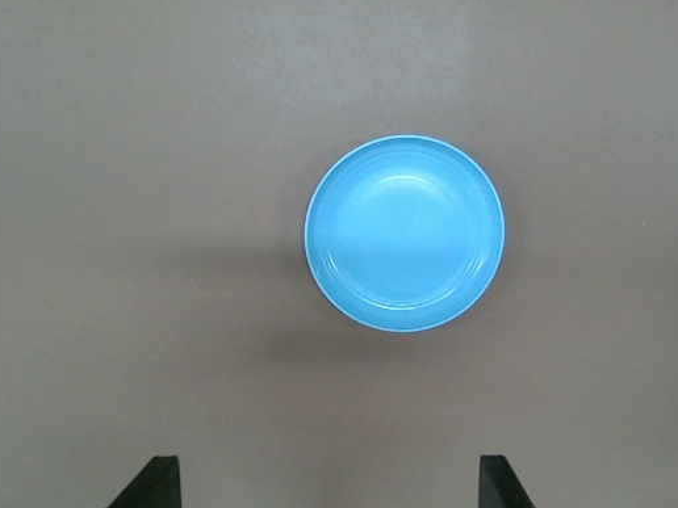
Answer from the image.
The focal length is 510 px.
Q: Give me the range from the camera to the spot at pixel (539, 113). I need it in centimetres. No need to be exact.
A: 50 cm or so.
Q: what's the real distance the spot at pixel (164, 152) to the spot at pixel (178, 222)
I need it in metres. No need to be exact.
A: I get 0.07 m.
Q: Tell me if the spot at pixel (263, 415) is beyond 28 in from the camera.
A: No.
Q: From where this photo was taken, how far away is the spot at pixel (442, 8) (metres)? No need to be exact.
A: Roughly 0.48 m.
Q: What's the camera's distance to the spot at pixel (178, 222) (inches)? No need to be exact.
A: I'd say 21 in.
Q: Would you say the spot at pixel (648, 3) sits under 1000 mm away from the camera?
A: Yes.
